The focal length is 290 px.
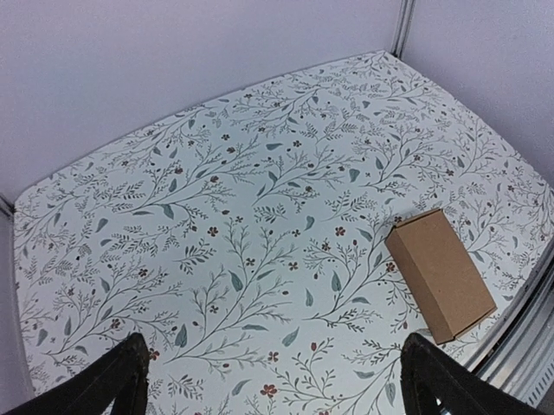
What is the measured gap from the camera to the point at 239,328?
1.208ft

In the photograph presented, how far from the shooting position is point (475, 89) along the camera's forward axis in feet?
2.125

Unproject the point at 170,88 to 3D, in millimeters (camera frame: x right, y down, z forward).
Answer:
(-225, -248, 579)

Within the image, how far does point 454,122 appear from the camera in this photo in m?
0.608

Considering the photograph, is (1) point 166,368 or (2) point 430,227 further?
(2) point 430,227

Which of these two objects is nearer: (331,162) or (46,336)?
(46,336)

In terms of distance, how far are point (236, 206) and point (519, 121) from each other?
73.1 centimetres

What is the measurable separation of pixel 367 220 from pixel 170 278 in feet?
1.049

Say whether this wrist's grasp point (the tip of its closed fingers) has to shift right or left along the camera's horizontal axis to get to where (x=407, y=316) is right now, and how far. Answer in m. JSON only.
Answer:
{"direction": "right", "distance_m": 0.188}

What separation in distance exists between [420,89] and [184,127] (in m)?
0.604

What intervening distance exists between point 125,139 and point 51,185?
19.9 centimetres

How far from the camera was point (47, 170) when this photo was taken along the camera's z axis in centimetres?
52.9

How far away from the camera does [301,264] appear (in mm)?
421

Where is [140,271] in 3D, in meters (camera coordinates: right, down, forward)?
(-0.206, 0.106, 0.415)

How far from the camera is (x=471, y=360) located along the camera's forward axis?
0.321m

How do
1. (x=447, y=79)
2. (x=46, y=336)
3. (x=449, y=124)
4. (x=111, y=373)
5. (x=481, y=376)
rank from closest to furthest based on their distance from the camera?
1. (x=111, y=373)
2. (x=481, y=376)
3. (x=46, y=336)
4. (x=449, y=124)
5. (x=447, y=79)

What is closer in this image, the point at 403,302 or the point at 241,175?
the point at 403,302

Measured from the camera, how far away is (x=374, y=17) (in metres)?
0.703

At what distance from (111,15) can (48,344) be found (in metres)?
0.566

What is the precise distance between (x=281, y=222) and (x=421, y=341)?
0.381m

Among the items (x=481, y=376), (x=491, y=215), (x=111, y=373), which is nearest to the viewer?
(x=111, y=373)

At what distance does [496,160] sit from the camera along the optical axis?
0.540 metres

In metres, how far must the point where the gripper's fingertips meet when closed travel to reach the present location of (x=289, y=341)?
0.296

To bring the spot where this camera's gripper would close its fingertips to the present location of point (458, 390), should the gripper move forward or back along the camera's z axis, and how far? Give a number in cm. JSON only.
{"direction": "back", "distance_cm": 3.6}

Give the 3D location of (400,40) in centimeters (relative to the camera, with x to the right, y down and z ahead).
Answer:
(40.4, -52.3, 78.9)

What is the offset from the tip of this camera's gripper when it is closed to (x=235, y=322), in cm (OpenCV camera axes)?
(-5.3, 10.9, 28.1)

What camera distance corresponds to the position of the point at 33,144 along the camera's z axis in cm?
46.8
